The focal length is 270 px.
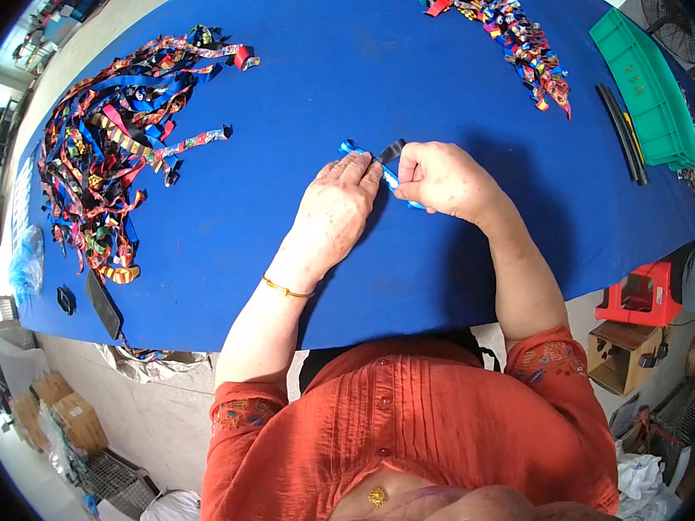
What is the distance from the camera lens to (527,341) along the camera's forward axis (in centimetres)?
26.8

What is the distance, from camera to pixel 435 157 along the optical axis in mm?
252

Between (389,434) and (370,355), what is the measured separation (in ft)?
0.654

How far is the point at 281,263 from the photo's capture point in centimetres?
28.6

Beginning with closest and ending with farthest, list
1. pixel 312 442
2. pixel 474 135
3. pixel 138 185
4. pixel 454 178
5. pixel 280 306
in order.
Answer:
pixel 312 442 → pixel 454 178 → pixel 280 306 → pixel 474 135 → pixel 138 185

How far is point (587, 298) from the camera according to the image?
38.92 inches

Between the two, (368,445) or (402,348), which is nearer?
(368,445)

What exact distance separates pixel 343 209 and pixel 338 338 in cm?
18.8

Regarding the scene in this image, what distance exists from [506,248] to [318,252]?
0.199 m

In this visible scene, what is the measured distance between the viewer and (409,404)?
238mm

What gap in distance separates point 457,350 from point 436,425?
0.246 m

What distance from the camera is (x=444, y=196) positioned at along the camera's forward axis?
250mm

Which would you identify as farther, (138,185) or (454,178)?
(138,185)

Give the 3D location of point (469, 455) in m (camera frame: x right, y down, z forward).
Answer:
(0.101, 0.166, 0.162)

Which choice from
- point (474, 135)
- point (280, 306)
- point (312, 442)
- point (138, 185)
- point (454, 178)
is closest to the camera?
point (312, 442)

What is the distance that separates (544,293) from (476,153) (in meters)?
0.214

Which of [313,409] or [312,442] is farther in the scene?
[313,409]

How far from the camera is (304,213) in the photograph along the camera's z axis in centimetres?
28.0

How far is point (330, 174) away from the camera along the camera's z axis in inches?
11.61

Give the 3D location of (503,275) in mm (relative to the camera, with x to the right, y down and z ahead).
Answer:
(182, 18, 273)

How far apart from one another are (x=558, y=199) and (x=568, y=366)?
0.832 ft

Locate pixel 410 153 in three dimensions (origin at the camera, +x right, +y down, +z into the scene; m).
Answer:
(0.073, -0.126, 0.289)

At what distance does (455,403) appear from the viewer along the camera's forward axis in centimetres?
21.3
